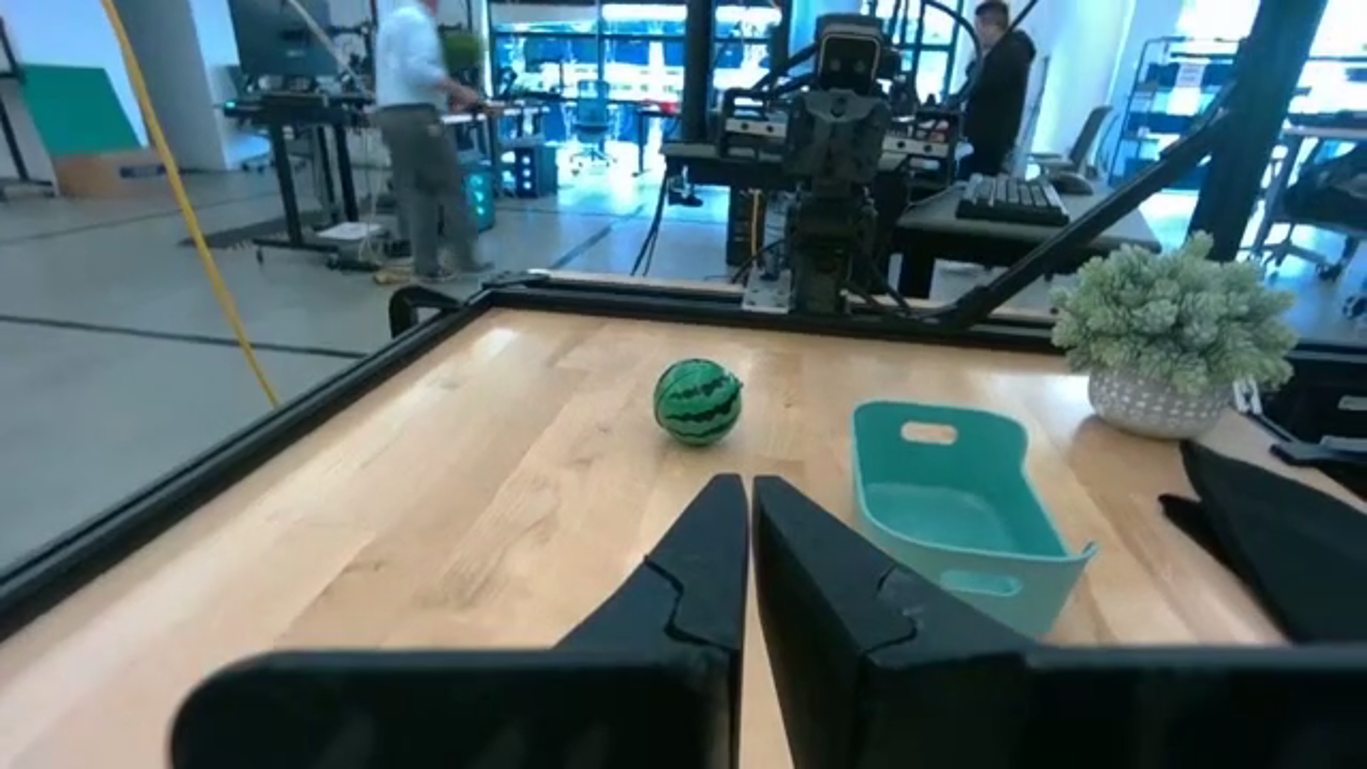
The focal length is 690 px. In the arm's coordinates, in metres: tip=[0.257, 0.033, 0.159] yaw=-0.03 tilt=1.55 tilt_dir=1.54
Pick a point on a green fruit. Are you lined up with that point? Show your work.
Green fruit: pixel (699, 400)
Where the gripper would land, going straight down: below the image
Error right in the image ≈ 0.000 m
Error up in the image ≈ 0.333 m
Image right, in the arm's axes = (cos(yaw), sin(yaw)) = (cos(-0.03), sin(-0.03)) = (1.000, -0.030)
Image up, in the arm's axes = (-sin(yaw), cos(yaw)) = (0.030, 1.000)
Move = error right · image right + error up · image up = 0.000 · (1.000, -0.030) + 0.333 · (0.030, 1.000) = (0.010, 0.333) m
Goal = tip + move = (0.257, 0.033) + (0.010, 0.333) = (0.267, 0.366) m
Length of the move = √(0.010² + 0.333²) = 0.333 m
Lined up (within 0.02 m)? 0.333 ≥ 0.02, so no
